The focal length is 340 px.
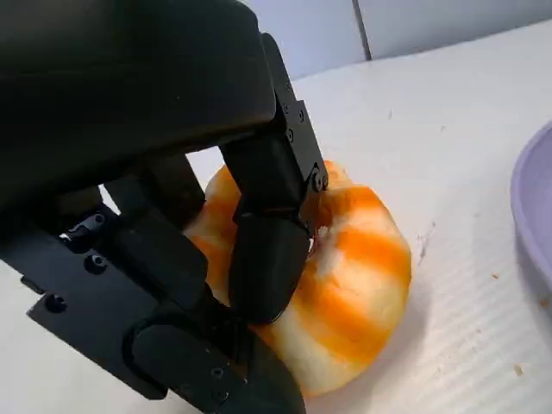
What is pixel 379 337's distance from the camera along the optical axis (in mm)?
116

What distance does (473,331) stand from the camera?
0.425ft

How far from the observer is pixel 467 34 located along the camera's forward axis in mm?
362

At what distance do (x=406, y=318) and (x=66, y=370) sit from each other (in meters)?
0.195

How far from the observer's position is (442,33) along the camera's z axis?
0.371 metres

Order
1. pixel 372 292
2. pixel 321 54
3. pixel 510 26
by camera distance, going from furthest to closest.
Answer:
1. pixel 321 54
2. pixel 510 26
3. pixel 372 292

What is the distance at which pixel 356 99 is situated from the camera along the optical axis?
0.354 meters

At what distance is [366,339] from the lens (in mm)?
115

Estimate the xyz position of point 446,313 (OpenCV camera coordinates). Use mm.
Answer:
(69, 44, 140)

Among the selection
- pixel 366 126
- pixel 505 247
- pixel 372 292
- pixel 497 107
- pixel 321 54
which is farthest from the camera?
pixel 321 54

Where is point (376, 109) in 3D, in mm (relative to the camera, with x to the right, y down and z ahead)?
(89, -92, 316)

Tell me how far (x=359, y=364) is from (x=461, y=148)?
6.74 inches

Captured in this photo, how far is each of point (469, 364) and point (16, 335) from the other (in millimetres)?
294

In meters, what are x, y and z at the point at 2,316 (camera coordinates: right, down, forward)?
(-0.230, 0.089, 0.278)

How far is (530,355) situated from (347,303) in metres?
0.066

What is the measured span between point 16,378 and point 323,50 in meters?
0.457

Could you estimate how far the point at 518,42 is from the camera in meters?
0.315

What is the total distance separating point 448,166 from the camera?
0.706ft

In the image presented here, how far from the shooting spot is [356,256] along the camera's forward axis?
0.121 meters

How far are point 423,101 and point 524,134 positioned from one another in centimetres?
10.1

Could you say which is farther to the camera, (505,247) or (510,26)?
(510,26)

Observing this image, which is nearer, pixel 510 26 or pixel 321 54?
pixel 510 26

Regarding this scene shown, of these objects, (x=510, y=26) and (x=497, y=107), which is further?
(x=510, y=26)
